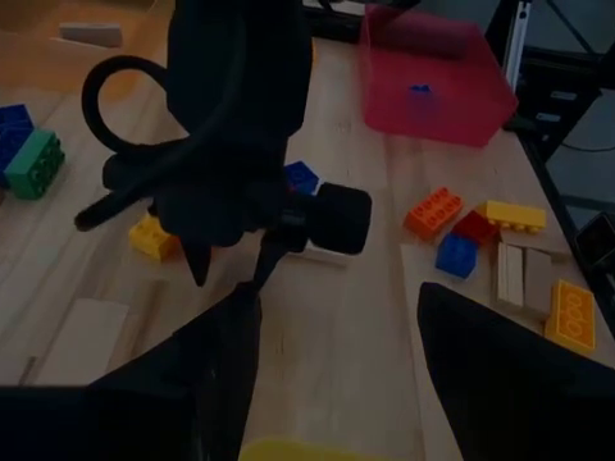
The surface at (546, 174) closer than 1000 mm to the lens? Answer: Yep
How far does the camera sit from the surface at (42, 268)? Answer: Approximately 340 mm
How far back from the lens is the surface at (467, 173)? Answer: Approximately 513 mm
